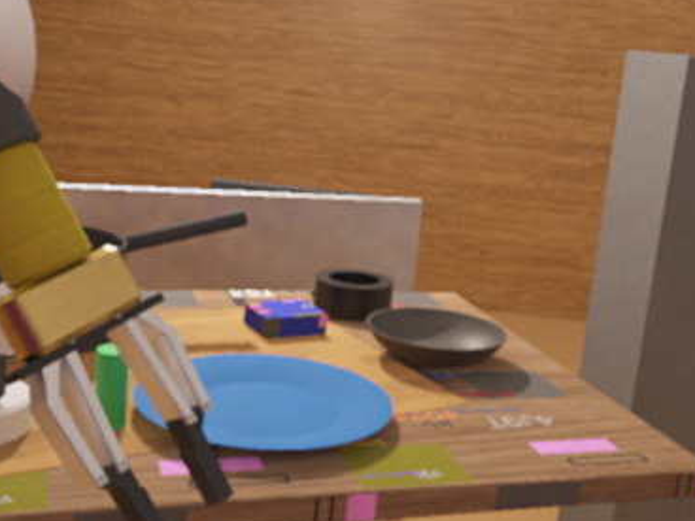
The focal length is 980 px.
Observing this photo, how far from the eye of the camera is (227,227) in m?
1.285

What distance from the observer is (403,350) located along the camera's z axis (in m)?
1.160

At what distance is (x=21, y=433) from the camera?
0.895 m

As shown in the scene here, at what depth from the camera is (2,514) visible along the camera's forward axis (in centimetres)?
76.6

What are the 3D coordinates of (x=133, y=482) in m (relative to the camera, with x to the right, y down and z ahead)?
(-0.120, 0.125, 0.557)

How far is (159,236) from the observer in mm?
1238

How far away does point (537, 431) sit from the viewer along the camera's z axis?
102.8 cm

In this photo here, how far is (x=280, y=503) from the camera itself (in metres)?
0.833

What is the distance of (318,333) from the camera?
1.282 metres

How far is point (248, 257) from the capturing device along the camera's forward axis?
1660mm
